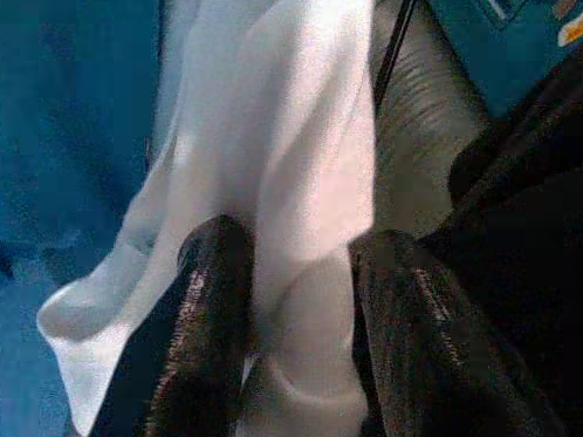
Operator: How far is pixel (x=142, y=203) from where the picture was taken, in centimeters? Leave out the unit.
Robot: 12.5
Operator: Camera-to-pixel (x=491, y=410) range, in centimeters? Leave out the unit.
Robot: 6.1
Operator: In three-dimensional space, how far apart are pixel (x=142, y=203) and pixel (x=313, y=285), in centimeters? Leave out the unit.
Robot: 6.4
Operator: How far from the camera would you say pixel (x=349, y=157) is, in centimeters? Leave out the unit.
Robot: 7.8
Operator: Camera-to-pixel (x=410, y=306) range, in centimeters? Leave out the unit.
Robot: 7.4
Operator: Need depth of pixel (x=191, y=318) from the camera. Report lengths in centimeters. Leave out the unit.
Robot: 6.5
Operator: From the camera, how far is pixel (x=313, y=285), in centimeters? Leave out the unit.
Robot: 8.0
